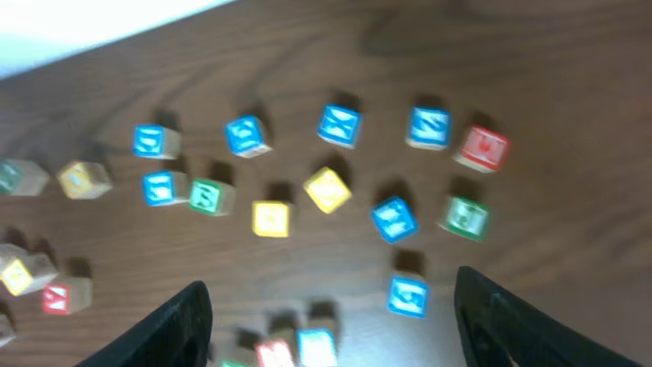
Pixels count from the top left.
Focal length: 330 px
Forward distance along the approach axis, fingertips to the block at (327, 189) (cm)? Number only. 20.0
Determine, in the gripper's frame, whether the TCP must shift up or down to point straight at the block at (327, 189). down
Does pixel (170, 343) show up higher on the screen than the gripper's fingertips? no
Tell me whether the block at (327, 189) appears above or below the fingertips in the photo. above
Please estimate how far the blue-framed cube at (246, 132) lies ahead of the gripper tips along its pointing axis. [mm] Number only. 235
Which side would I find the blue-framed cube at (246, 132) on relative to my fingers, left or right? left
